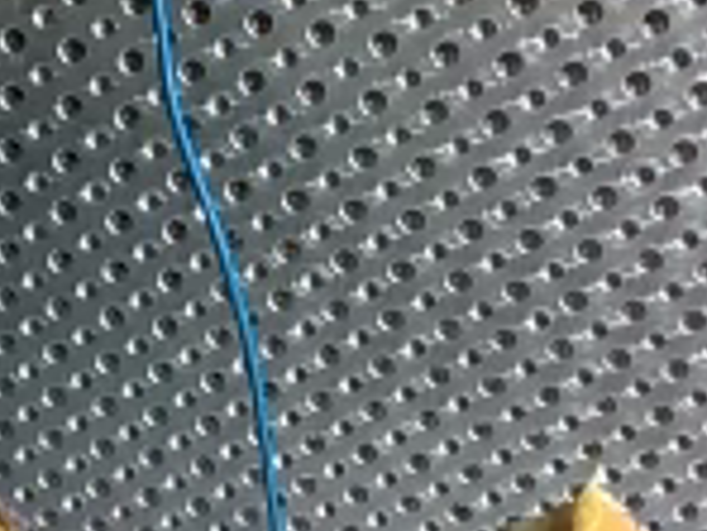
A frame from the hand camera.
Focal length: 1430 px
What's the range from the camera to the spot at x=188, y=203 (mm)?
494
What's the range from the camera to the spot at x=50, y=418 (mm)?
543
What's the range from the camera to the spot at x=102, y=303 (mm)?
516
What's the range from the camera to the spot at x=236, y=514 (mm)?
559
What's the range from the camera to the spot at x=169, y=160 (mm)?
486
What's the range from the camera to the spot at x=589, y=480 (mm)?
538
